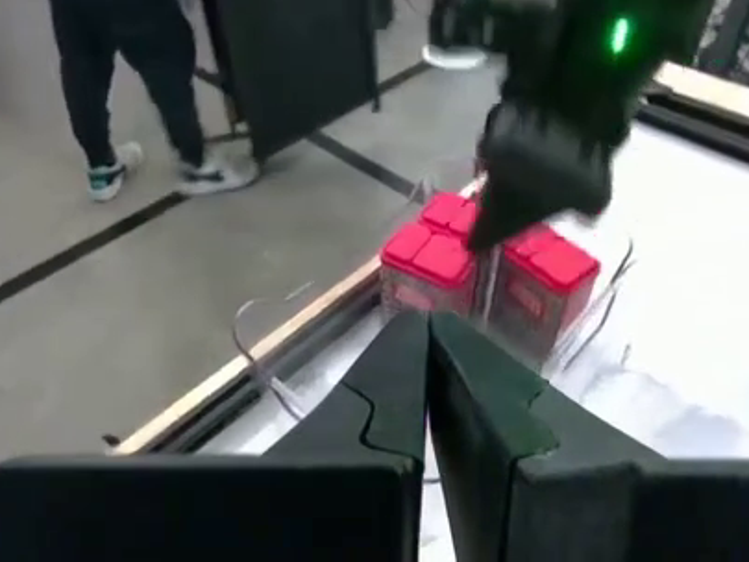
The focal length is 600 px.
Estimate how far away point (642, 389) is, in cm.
45.1
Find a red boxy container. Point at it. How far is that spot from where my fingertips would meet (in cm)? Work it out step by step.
Where the fingertips would meet: pixel (431, 339), depth ≈ 11.0 cm
Red boxy container: pixel (428, 263), depth ≈ 43.3 cm
Ahead = object depth − fingertip depth = 43.3 − 11.0 = 32.3 cm
Right of the fingertips ≈ 2.8 cm
Down from the fingertips ≈ 0.1 cm
Straight-line distance = √(ahead² + right² + down²) = √(32.3² + 2.8² + 0.1²) = 32.4 cm
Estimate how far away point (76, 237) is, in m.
1.930
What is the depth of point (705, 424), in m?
0.429
